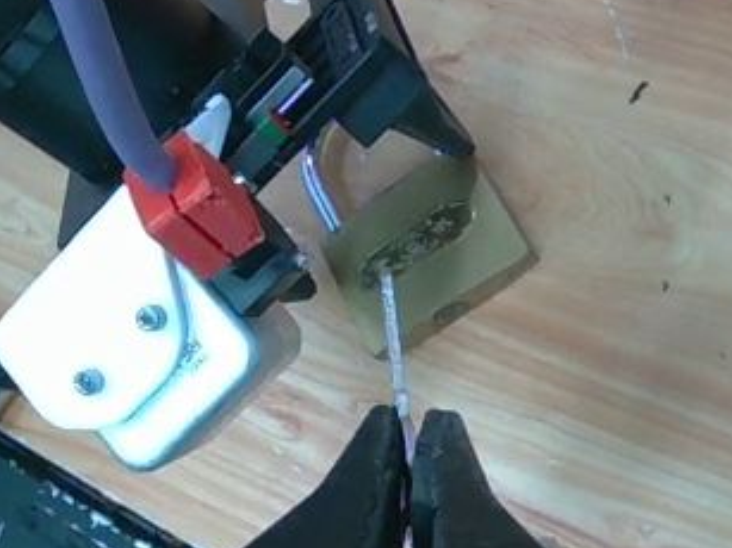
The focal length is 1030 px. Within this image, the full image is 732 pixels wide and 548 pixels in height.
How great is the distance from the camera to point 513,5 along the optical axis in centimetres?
38.0

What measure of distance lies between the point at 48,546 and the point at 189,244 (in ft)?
0.888

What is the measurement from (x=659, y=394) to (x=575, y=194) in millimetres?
76

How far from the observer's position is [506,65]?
0.376 metres

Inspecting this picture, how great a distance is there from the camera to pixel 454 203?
1.198 ft

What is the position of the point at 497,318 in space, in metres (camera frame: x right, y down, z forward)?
(0.046, 0.015, 0.355)

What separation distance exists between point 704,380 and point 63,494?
0.840 feet

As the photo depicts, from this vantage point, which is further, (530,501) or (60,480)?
(60,480)

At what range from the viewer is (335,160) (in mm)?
399

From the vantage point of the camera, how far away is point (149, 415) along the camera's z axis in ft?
0.682

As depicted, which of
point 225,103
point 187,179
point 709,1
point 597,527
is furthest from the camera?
point 709,1

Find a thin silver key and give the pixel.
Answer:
[392,334]

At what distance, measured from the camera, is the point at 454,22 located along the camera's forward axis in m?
0.390

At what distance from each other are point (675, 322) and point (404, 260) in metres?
0.099

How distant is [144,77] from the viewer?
0.833ft

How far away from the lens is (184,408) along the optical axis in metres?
0.206

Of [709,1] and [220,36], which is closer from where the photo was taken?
[220,36]

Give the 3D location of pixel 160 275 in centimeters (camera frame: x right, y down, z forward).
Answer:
(-3.8, 0.0, 20.0)
